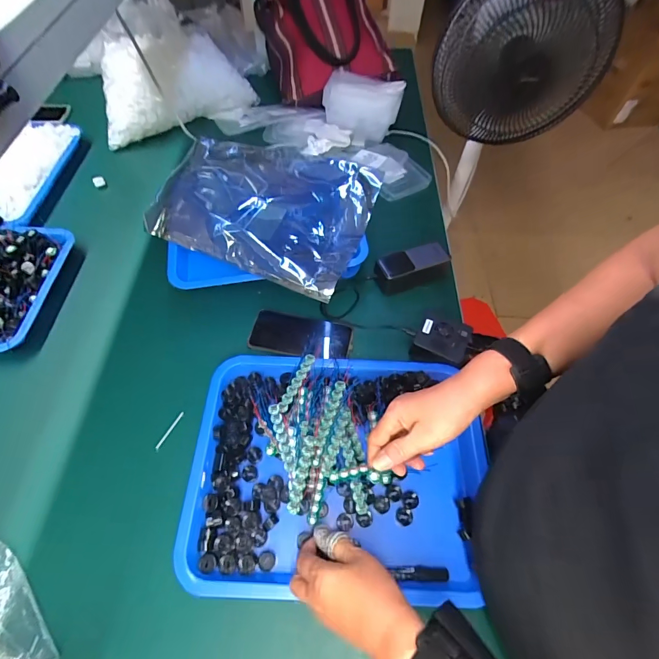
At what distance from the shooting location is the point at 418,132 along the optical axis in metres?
0.878

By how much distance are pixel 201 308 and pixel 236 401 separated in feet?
0.777

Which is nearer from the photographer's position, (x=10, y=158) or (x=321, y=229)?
(x=321, y=229)

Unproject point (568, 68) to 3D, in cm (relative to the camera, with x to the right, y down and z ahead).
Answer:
(41.5, -45.4, 66.4)

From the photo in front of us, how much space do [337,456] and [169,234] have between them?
448 millimetres

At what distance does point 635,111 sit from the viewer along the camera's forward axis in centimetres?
201.1

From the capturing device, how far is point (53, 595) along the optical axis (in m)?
0.492

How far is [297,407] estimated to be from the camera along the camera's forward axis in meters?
0.541

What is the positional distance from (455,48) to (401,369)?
0.576 metres

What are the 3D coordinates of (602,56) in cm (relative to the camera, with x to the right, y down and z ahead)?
(48.6, -48.6, 67.9)

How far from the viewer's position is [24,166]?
2.549ft

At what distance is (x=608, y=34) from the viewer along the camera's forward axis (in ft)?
2.147

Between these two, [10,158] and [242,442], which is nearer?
[242,442]

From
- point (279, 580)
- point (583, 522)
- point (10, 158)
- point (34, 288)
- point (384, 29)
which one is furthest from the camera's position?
point (384, 29)

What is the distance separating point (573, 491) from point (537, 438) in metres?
0.045

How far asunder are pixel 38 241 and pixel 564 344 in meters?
0.809

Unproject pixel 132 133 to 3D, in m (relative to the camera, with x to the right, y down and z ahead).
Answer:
(-0.423, -0.421, 0.818)

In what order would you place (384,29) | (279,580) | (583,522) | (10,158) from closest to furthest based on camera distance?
(583,522) < (279,580) < (10,158) < (384,29)

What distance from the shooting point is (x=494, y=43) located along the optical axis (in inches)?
25.23

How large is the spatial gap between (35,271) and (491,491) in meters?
0.759

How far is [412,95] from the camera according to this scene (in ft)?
2.717

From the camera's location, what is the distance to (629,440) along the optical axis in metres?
0.196

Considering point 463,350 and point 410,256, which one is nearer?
point 463,350
